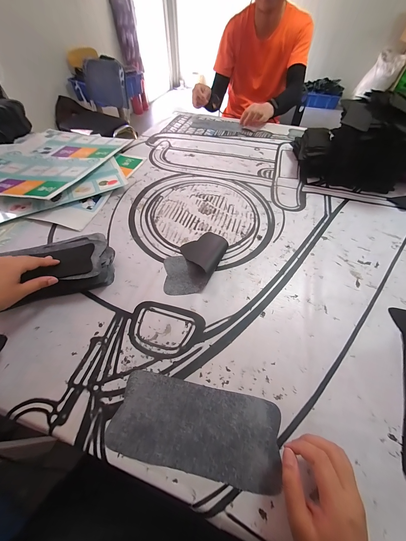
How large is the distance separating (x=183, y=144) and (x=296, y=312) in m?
0.74

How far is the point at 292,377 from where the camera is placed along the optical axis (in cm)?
32.2

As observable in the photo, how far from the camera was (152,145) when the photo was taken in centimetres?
77.9

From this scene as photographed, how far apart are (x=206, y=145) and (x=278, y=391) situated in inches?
32.13

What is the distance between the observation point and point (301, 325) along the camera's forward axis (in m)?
0.37

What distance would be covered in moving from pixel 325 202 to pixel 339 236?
0.13m

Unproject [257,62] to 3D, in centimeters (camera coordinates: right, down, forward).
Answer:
(28.1, -106.3, 103.8)

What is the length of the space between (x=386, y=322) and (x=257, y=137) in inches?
31.81

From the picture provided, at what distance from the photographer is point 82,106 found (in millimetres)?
2097

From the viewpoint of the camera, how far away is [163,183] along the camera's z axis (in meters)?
0.62

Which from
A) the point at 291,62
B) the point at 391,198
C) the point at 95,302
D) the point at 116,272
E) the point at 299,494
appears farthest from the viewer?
the point at 291,62

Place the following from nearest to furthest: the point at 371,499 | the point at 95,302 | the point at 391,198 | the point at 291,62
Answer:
the point at 371,499, the point at 95,302, the point at 391,198, the point at 291,62

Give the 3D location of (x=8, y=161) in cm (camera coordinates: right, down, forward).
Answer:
(-66.3, -37.2, 69.1)

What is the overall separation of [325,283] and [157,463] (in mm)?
417

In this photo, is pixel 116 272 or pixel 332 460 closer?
pixel 332 460

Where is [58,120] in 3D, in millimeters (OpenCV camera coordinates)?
(-1388, -1441, 1955)

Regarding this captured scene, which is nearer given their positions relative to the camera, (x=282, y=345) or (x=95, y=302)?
(x=282, y=345)

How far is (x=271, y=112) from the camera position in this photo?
0.89 metres

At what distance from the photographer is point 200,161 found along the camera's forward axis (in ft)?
2.35

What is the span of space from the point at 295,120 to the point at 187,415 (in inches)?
70.49

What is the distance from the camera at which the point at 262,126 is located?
89.3cm

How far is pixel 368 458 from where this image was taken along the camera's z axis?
26.5cm

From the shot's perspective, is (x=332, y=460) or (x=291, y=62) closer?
(x=332, y=460)
